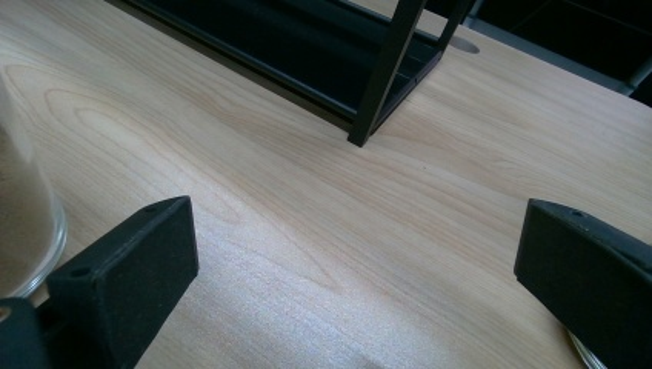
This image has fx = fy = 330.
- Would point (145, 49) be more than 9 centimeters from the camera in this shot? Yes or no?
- Yes
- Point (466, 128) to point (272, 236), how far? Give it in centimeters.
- 15.6 centimeters
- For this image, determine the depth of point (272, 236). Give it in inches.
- 4.6 inches
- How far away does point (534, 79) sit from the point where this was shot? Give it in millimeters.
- 327 millimeters
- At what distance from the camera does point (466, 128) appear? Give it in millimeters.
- 214 millimeters
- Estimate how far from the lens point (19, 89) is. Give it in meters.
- 0.138 meters
